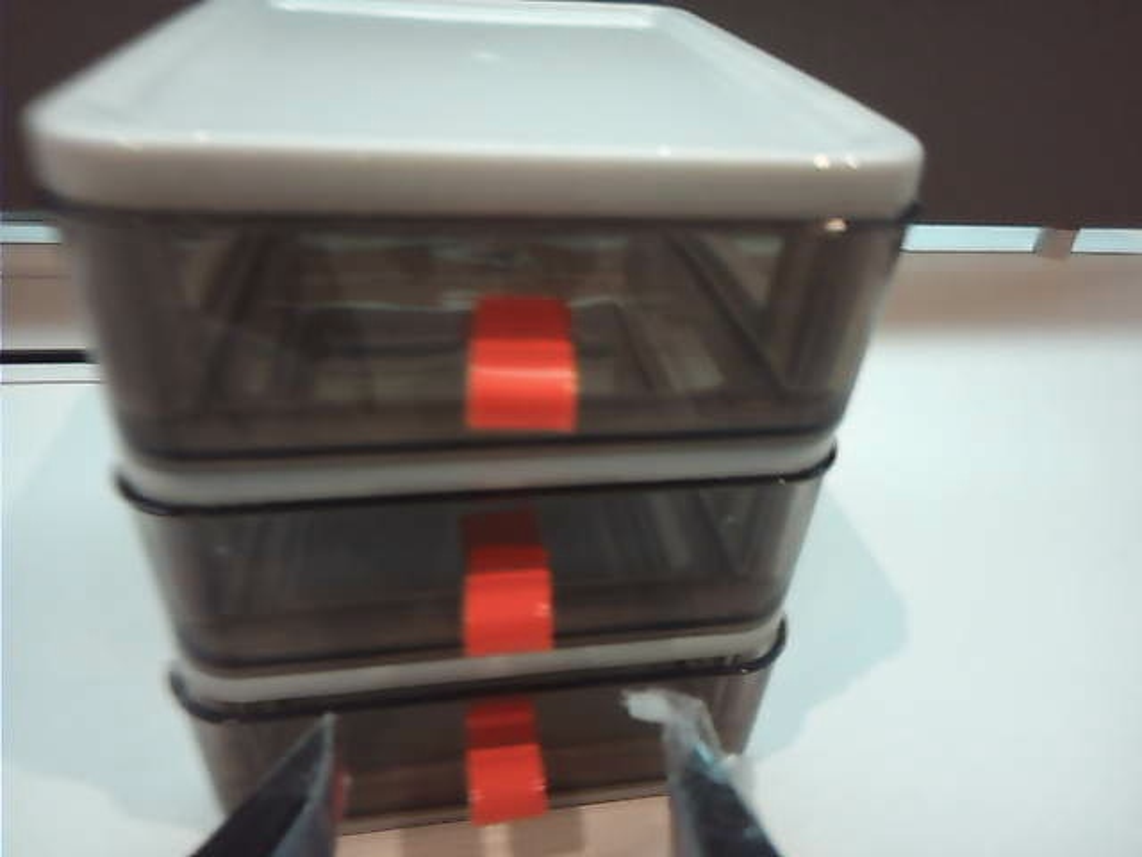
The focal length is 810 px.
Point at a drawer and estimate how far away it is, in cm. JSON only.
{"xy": [471, 357], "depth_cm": 12.1}
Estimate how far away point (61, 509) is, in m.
0.283
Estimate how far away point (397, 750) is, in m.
0.176
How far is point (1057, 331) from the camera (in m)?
0.461
